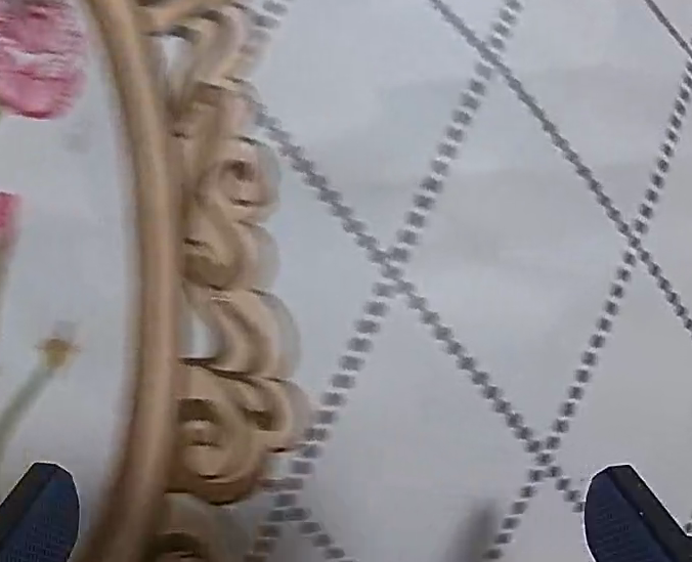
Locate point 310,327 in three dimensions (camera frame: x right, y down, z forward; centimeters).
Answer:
(-0.9, 1.1, 15.3)

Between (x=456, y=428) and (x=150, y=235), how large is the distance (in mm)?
90

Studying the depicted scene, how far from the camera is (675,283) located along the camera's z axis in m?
0.16

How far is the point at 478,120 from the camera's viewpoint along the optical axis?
157 millimetres

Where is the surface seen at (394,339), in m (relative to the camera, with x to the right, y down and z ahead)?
(0.012, 0.014, 0.154)

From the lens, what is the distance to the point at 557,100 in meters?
0.16

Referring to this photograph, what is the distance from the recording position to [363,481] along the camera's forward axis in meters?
0.15

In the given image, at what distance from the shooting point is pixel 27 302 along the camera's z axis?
150 mm

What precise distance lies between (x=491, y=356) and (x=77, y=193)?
11.4cm

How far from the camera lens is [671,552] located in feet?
0.27

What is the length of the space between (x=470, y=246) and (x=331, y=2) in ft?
0.24

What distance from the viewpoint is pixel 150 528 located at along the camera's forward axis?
0.493 ft

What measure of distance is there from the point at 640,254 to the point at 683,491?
2.79 inches

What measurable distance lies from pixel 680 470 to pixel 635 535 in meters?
0.08

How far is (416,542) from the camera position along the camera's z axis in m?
0.15

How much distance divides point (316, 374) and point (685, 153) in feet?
0.40

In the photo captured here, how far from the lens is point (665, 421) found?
0.16 m

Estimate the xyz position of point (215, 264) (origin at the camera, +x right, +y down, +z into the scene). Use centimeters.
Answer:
(-3.2, -0.4, 15.3)
